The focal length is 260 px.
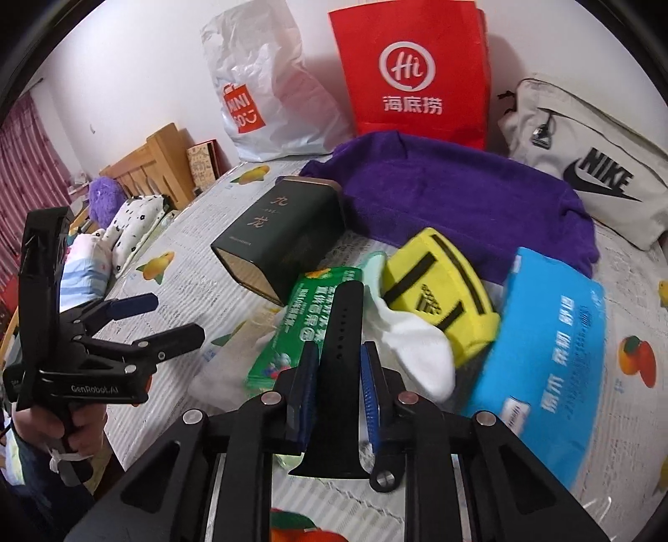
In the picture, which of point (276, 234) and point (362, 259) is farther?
point (362, 259)

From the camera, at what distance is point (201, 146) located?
0.69 metres

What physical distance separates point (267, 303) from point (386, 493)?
0.20 metres

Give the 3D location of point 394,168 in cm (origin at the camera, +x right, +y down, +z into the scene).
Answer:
(8.1, -17.1, 34.8)

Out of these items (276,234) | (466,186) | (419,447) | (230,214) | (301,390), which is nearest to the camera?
(419,447)

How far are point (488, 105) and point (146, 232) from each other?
129.3 centimetres

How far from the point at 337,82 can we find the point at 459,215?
16.06 inches

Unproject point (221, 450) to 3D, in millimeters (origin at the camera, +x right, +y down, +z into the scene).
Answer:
(-37, 53, 62)

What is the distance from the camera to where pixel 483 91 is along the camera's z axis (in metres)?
0.24

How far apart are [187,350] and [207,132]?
84.0 centimetres

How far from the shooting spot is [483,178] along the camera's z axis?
0.30 meters

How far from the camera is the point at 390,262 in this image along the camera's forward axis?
0.20m

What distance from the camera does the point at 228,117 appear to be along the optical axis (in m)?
0.40

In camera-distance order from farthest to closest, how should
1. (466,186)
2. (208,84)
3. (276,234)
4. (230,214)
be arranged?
(208,84) > (230,214) > (466,186) > (276,234)

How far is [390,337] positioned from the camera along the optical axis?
0.473 feet

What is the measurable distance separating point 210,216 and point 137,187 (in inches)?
48.73

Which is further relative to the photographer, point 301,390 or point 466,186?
point 466,186

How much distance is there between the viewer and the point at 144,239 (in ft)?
2.99

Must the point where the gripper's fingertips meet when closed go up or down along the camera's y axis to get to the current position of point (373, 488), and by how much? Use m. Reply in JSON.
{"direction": "down", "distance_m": 0.091}

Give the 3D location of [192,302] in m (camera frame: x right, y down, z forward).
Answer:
(-0.169, 0.021, 0.262)

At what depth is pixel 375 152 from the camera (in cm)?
37.1

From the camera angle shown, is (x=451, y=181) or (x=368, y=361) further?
(x=451, y=181)

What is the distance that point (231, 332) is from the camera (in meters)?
0.23

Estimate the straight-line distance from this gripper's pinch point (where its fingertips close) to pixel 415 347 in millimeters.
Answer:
39

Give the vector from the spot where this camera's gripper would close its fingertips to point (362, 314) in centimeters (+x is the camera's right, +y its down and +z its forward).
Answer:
(1.4, -1.6, 3.5)

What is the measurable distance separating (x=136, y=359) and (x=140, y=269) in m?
0.31

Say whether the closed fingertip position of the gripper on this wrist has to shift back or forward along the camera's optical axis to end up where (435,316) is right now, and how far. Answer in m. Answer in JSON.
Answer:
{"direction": "forward", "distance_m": 0.040}
